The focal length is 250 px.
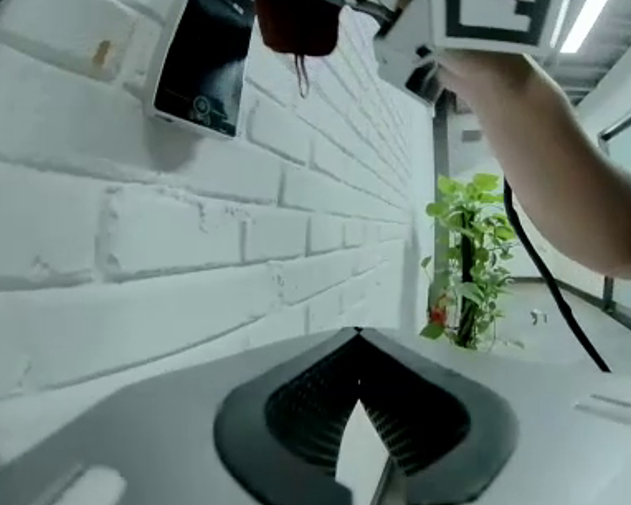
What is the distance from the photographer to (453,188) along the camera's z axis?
122.4 cm

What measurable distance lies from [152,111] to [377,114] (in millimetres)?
643

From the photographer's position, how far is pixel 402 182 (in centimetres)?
99.1

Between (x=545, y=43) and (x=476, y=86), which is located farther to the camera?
(x=476, y=86)

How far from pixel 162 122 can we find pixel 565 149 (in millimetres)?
308

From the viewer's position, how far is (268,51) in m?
0.237

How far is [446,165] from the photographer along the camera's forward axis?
10.192ft

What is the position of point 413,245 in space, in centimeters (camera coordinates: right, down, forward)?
(54.1, -3.2, 131.3)

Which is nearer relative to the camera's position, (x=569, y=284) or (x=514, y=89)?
(x=514, y=89)

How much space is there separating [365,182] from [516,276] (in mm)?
4371

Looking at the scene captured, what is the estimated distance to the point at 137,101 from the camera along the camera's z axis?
0.141m

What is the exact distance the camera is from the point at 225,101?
17.6 cm

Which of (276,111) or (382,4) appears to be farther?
(276,111)

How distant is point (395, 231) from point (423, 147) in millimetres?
1341

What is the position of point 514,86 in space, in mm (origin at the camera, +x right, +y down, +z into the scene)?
(133, -110, 112)

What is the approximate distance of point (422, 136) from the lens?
1.735 meters

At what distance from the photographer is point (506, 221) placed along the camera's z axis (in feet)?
3.561

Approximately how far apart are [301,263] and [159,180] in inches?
8.53

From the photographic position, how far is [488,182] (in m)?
1.112

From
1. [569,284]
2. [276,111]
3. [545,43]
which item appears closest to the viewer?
[545,43]

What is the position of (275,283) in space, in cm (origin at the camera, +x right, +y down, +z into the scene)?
(-4.9, 3.7, 30.5)

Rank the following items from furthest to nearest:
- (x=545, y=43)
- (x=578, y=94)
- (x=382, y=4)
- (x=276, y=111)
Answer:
(x=578, y=94) > (x=276, y=111) > (x=382, y=4) > (x=545, y=43)

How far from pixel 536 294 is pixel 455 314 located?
3227mm
